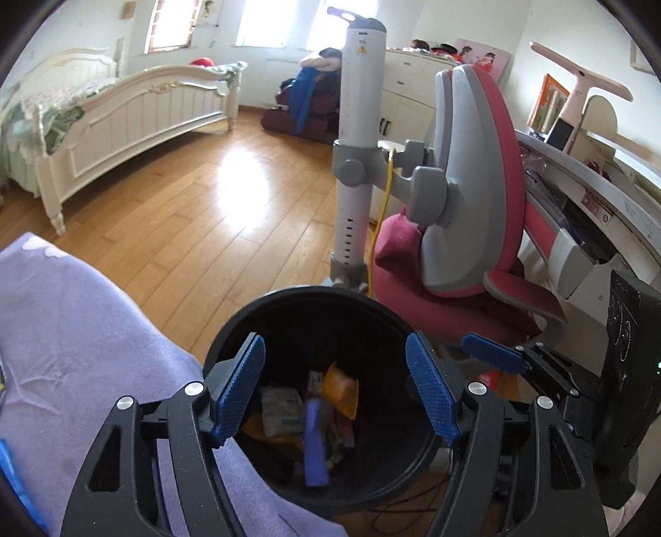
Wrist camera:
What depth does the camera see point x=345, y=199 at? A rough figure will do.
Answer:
about 512mm
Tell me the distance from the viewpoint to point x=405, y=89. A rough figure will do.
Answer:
about 1531mm
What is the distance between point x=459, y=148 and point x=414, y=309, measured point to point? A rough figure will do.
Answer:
about 293mm
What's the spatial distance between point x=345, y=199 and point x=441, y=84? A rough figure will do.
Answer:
about 330mm
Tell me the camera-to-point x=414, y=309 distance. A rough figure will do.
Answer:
about 454mm
